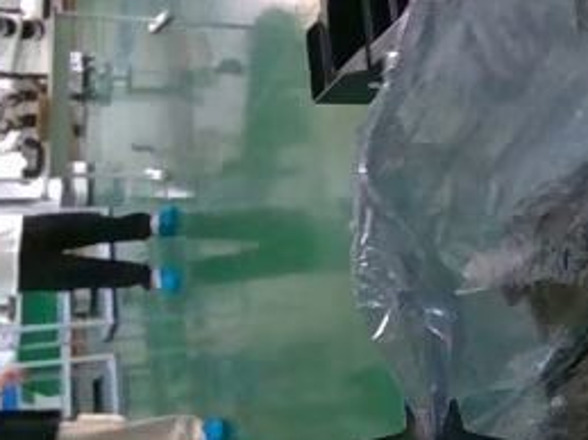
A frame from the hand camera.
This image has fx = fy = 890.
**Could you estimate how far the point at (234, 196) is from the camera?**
411 cm

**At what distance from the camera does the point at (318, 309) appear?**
319 cm

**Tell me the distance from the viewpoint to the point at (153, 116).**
558 cm

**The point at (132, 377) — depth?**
611 cm

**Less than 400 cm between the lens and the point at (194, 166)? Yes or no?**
no

